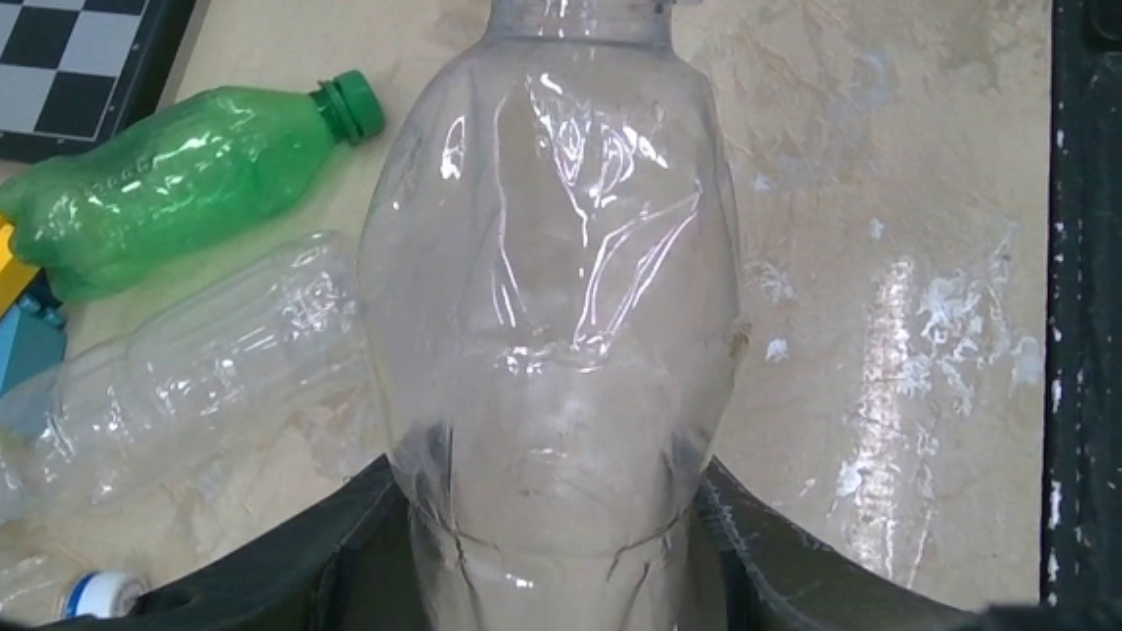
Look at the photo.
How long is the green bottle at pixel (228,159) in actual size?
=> 16.1 centimeters.
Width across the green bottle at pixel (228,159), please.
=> Around 5.8 centimeters across.
